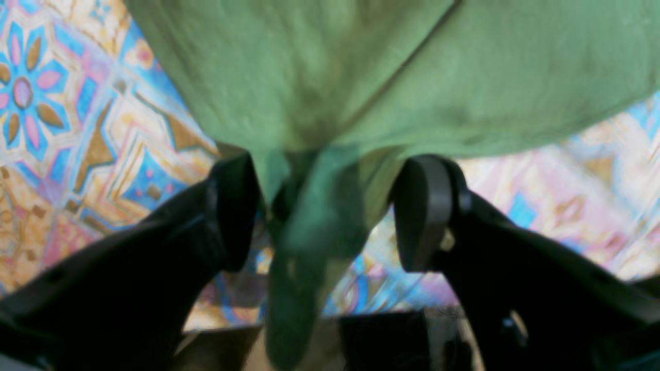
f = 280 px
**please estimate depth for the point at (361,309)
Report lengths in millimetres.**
159 millimetres

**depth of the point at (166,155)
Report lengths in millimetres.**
146 millimetres

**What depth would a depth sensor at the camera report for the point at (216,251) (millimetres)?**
85 millimetres

